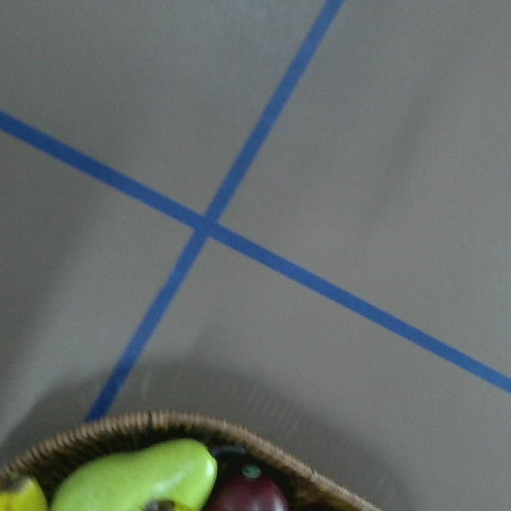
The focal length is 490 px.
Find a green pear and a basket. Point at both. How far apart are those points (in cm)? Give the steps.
Green pear: pixel (175, 471), depth ≈ 27.0 cm
Basket: pixel (54, 458), depth ≈ 28.9 cm
Offset in the image plane ≈ 7.4 cm
Depth offset = 28.9 - 27.0 = 1.9 cm
Distance = √(offset in the image plane² + depth offset²) = √(7.4² + 1.9²) = 7.6 cm
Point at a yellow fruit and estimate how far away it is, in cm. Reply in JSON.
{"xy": [23, 494], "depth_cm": 26.1}
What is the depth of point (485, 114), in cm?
34.3
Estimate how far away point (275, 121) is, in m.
0.315
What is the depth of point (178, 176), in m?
0.306
